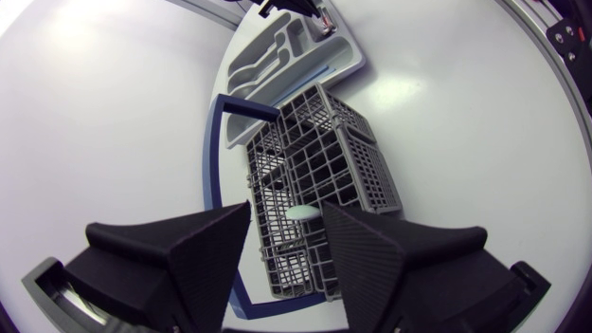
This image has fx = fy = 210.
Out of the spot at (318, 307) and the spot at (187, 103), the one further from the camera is the spot at (187, 103).
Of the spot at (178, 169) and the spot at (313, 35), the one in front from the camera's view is the spot at (313, 35).
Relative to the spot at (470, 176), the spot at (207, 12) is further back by 47 centimetres.
